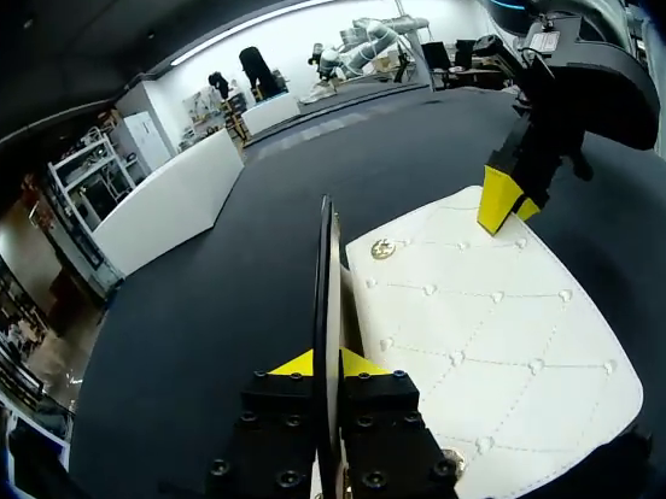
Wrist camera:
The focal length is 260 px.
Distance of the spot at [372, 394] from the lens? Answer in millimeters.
Its depth is about 72 millimeters.
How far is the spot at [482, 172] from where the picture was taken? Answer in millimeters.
That's 310 millimeters.
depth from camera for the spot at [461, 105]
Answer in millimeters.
613 millimeters or so.
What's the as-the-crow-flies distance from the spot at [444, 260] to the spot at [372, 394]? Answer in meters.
0.114 meters or so.
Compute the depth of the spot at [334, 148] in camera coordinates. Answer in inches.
I'd estimate 22.8 inches.
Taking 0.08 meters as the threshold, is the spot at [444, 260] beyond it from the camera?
yes
